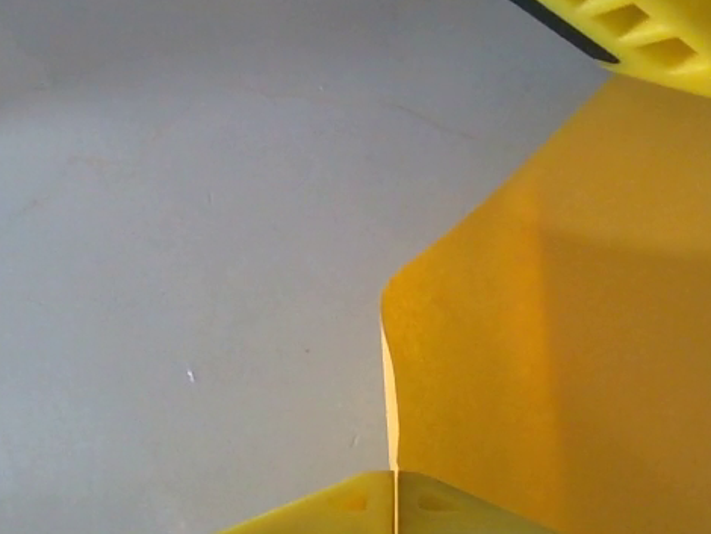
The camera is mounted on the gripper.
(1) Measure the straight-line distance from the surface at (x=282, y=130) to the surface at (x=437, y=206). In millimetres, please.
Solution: 54 mm.
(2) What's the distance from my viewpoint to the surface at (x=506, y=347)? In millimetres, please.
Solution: 125 mm.
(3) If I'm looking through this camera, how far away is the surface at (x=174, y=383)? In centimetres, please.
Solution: 14 cm.
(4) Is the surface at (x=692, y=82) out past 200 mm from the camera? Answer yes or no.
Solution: No.
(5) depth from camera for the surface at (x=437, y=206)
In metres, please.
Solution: 0.15 m.
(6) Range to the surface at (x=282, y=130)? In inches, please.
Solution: 7 in.
